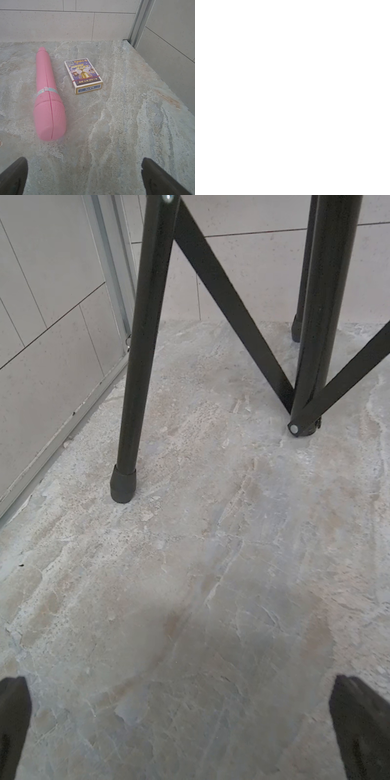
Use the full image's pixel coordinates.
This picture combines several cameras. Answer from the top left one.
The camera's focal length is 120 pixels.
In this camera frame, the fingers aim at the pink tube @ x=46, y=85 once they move up.
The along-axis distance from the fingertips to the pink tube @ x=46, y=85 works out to 11.6 cm.
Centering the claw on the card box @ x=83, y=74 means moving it 0.5 cm left and 1.0 cm up.
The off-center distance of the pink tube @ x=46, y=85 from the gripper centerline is 6.4 cm left.
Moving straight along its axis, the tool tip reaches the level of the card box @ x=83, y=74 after 18.0 cm.
